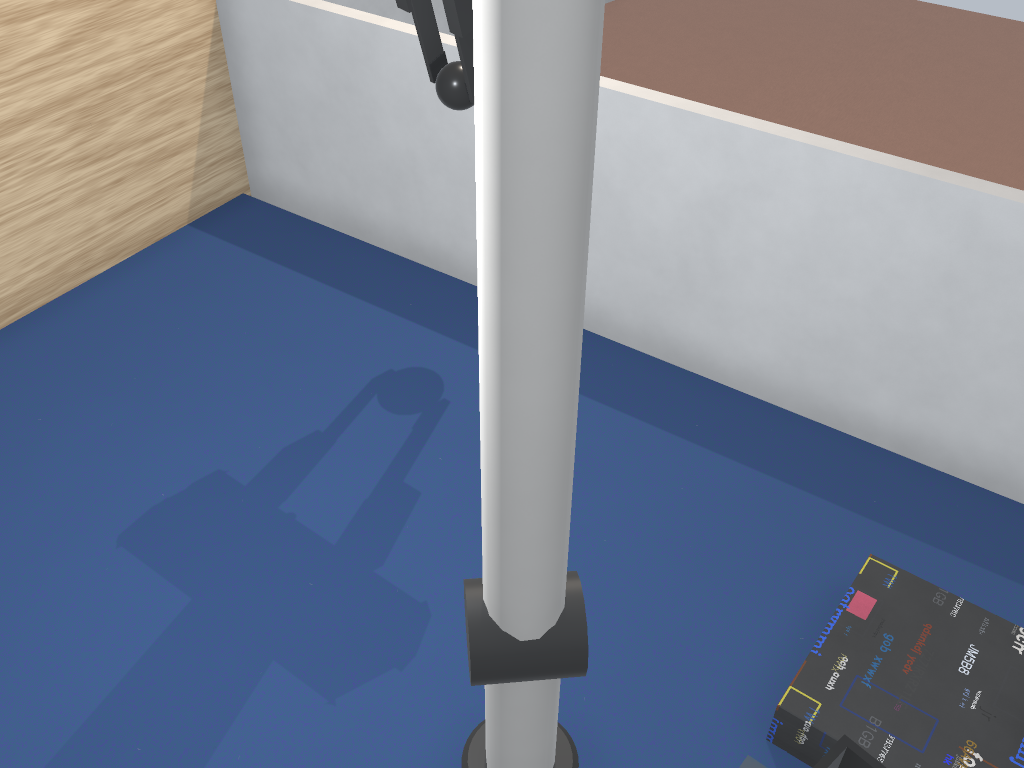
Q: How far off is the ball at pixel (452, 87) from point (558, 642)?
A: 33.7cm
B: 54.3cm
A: B
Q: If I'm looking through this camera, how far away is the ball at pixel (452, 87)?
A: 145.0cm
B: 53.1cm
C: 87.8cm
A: C
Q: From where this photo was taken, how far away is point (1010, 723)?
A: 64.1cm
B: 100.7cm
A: A
